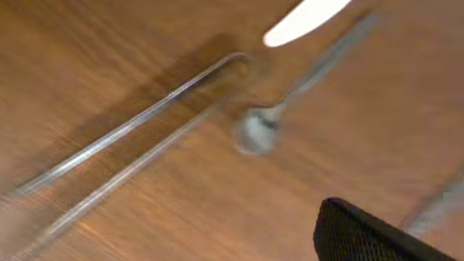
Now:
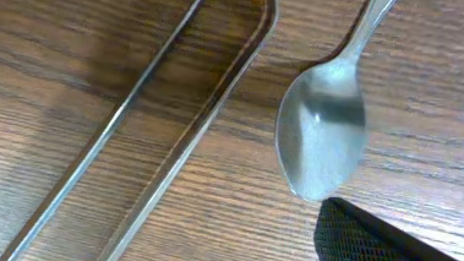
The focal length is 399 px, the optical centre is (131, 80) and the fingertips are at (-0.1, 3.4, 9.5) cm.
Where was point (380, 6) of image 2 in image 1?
[294, 94]
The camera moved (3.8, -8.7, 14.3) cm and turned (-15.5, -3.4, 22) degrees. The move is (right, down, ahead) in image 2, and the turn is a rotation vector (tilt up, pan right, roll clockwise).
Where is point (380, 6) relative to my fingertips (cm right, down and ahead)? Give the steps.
Same point in image 1: (294, 94)
Lens distortion: small
Without the rotation = (294, 94) rotated by (15.5, 3.4, -22) degrees = (302, -87)
Shift in y = -87 − 6 = -93 px
Pixels from centre = -87 − 80 = -167 px
Depth = (focal length × move down − pixels from centre × move ahead) / shift = (399 × (-8.7) − (-167) × 14.3) / (-93) = (-3471.3 − (-2388.1)) / (-93) = -1083.2 / (-93) = 11.6 cm
Right of the camera = (x − centre x) × depth / focal length = (380 − 131) × 11.6 / 399 = 7.2 cm
Down from the camera = (y − centre y) × depth / focal length = (6 − 80) × 11.6 / 399 = -2.2 cm
From the fingertips = (right, down, depth) − fingertips = (7.2, -2.2, 11.6) − (-0.1, 3.4, 9.5) = (7.3, -5.6, 2.1) cm
Between the fingers? no
